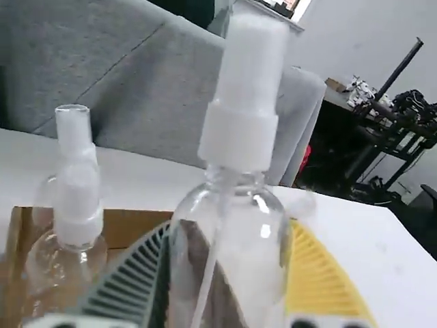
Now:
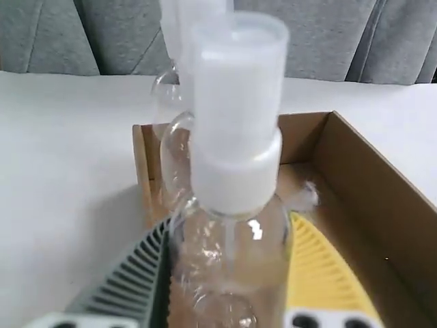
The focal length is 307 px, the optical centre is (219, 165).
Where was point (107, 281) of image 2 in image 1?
on the gripper
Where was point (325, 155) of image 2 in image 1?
hidden
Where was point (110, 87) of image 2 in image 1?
[7, 144]
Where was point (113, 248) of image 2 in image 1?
out of view
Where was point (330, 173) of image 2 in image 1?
hidden
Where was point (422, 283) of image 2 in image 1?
out of view
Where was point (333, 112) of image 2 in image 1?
hidden
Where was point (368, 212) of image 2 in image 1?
hidden
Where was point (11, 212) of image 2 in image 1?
out of view
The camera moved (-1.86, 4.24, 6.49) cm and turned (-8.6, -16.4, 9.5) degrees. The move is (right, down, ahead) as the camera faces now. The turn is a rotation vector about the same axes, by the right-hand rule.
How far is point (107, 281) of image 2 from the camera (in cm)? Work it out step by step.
In image 1: it moves with the camera, so can't triangulate
Depth: about 8.8 cm
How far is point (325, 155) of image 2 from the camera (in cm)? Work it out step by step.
In image 1: hidden, so can't triangulate
Depth: about 26.6 cm
